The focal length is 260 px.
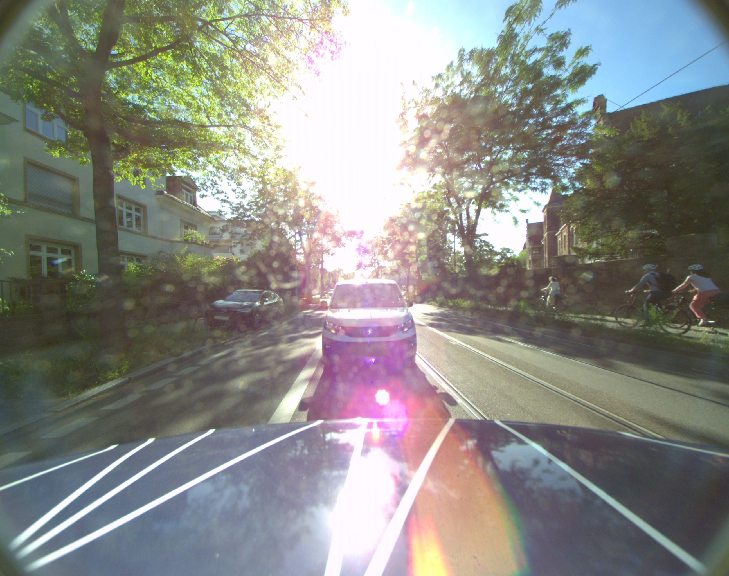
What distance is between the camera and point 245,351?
7303 millimetres

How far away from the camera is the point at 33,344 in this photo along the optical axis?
656 cm

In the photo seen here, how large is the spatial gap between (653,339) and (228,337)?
1138cm

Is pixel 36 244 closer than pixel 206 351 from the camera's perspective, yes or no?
No

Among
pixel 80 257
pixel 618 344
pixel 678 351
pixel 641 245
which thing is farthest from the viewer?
pixel 641 245

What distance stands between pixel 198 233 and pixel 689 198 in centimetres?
2971

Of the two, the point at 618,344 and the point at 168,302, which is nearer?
the point at 618,344

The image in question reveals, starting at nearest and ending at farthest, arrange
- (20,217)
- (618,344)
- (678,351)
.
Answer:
(678,351), (618,344), (20,217)

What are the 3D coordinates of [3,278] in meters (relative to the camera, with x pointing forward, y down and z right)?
(9.71, -0.49, -13.74)

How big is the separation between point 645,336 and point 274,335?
10.9 metres

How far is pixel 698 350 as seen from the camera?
5.62 meters

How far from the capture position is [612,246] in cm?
1693

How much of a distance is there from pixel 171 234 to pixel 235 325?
13875 millimetres

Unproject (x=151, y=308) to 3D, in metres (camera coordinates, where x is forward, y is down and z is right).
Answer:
(10.33, 0.70, -8.65)

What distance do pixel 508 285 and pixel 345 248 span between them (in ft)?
84.1

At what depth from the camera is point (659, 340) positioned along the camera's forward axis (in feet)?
20.3

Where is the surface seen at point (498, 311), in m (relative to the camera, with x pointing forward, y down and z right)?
(13.07, 1.04, 6.78)

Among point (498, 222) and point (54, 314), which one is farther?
point (498, 222)

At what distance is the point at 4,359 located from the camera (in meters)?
5.99

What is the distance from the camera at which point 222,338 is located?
7837mm

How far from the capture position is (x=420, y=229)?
24481 millimetres

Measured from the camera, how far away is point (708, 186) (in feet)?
33.8

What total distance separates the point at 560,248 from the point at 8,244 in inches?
2597
